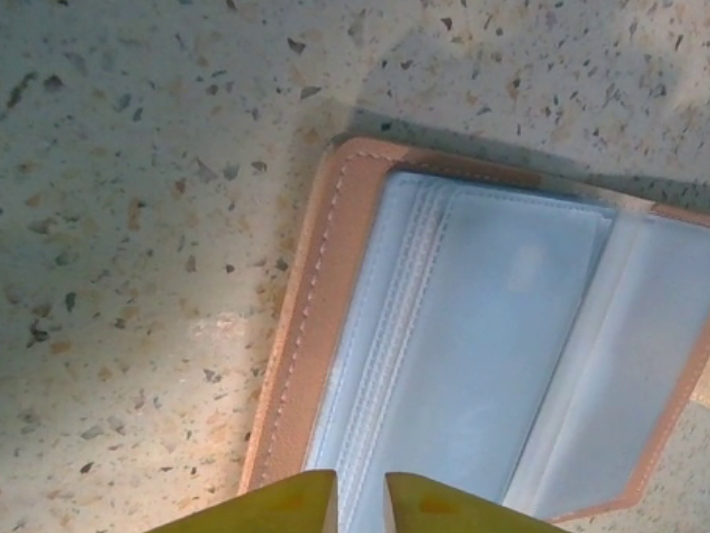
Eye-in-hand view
1. Point (587, 58) or point (185, 122), which one's closer?
point (185, 122)
2. Tell me if point (555, 255) is farther away than point (315, 272). Answer yes or no.
yes
3. Find the distance between point (224, 118) and the camera. Round it.
0.09 meters
4. Looking at this photo, what's the depth of point (213, 86)? Round it.
0.09 meters
5. Could you estimate how far point (82, 139) is from the camera? Round it.
0.08 meters
6. Measure point (315, 272) to point (185, 122), straight line. Round it.
0.03 meters
